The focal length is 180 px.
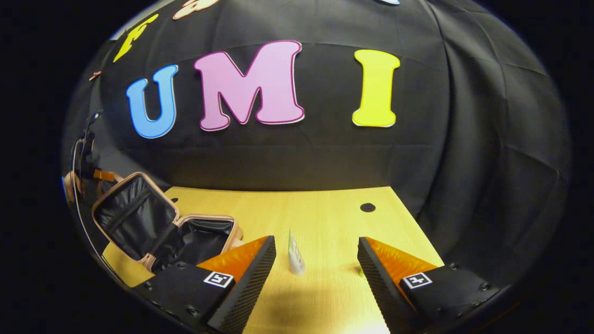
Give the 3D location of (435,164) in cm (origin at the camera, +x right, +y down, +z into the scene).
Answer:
(60.6, -1.0, 58.0)

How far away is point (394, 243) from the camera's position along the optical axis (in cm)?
37.7

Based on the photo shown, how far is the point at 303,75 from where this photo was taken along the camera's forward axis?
44.8 cm

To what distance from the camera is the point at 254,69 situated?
1.407 ft

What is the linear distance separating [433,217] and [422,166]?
303mm

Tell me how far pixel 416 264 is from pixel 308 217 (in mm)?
484

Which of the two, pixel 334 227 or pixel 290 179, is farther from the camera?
pixel 290 179

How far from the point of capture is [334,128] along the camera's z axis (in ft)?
1.743

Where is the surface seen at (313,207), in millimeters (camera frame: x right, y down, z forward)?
(58, 162, 592)

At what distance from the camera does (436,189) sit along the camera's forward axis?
0.600 m

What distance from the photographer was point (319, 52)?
1.356 feet

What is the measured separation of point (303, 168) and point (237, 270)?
21.07 inches

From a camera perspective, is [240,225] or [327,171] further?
[327,171]

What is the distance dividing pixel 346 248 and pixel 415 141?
1.652ft

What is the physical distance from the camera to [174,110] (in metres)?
0.479

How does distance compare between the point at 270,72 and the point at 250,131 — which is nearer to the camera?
the point at 270,72

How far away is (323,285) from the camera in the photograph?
30.0 cm
